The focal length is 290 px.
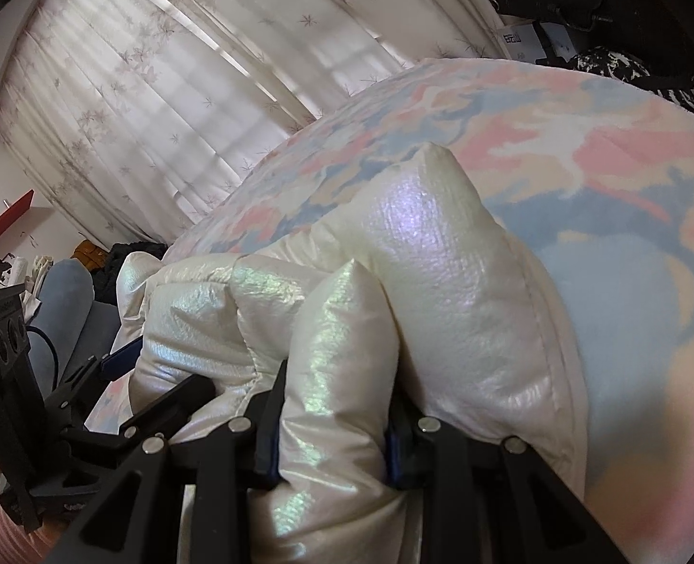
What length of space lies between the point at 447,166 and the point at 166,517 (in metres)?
0.13

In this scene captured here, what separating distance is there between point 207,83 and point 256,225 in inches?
36.71

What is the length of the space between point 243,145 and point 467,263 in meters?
1.33

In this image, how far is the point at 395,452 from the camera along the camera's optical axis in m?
0.07

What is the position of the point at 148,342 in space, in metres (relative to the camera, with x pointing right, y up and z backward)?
(-0.112, -0.034, -0.136)

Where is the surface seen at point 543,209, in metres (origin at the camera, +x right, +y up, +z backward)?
(0.124, 0.047, -0.151)

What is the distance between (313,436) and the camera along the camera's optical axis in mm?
66

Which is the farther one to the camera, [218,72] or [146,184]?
[146,184]

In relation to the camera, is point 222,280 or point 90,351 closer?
point 222,280

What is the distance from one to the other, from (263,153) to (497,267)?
1.32 metres

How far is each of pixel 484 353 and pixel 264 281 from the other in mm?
83

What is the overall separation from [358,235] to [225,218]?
758mm

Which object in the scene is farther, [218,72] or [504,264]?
[218,72]

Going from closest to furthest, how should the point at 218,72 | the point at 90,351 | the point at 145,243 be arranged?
the point at 90,351 → the point at 218,72 → the point at 145,243

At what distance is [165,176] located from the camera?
120.4 centimetres

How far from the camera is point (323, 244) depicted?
11.5 centimetres

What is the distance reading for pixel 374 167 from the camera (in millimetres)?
363

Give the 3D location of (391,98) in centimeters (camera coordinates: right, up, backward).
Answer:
(10.4, 42.0, -57.0)

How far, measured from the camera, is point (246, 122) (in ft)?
3.52

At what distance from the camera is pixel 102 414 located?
49.0 centimetres

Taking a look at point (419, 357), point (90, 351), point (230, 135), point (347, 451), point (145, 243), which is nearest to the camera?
point (347, 451)

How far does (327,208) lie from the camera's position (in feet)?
1.20

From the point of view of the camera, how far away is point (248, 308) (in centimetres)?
11.5
